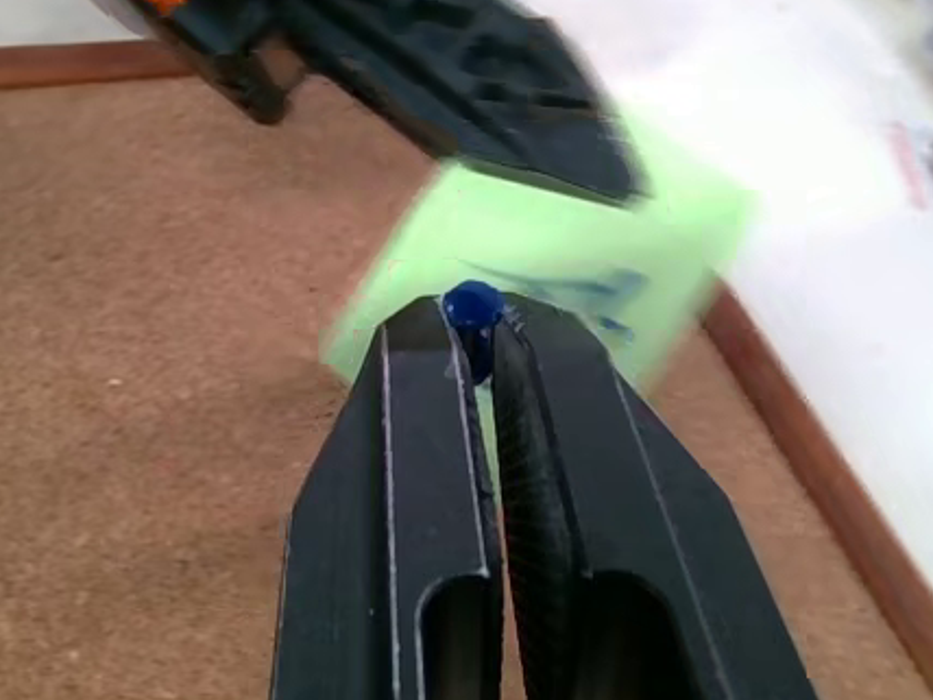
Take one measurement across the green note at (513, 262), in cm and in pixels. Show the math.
Physical span ≈ 5.3 cm
Edges: (420, 199), (662, 363)
Apparent span = √((662 - 420)² + (363 - 199)²) = 292 px
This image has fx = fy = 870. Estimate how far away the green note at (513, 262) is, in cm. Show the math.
Distance = focal length × physical span / apparent span = 870 × 5.3 / 292 = 15.8 cm
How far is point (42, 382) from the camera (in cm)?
21.9
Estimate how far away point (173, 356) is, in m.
0.232
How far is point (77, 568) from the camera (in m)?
0.194
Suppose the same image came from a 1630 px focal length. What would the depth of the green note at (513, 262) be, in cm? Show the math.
Distance = focal length × physical span / apparent span = 1630 × 5.3 / 292 = 29.6 cm
